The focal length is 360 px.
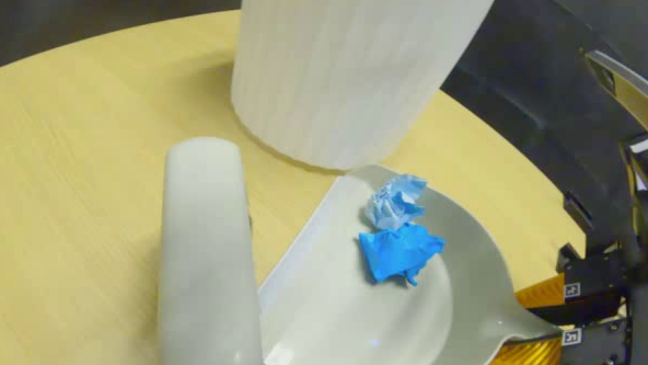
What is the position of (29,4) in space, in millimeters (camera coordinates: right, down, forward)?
(-357, -296, 289)

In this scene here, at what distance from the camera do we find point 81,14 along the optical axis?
36.8 cm

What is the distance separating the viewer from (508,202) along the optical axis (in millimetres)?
427

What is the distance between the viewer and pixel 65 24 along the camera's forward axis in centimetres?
35.4

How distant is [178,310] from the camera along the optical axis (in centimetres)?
10.4

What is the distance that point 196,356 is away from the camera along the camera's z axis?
9.4 centimetres

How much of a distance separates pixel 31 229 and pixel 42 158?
92 millimetres

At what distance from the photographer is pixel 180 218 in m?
0.126

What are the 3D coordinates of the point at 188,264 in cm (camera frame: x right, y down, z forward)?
(-4.7, 3.3, 11.4)

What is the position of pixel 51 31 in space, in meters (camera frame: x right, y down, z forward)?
(-0.354, -0.264, 0.343)

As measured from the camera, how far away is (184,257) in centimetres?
11.6

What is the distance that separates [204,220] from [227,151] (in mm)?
44

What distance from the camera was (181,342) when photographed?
0.316 feet

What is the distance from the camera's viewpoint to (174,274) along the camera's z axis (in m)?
0.112
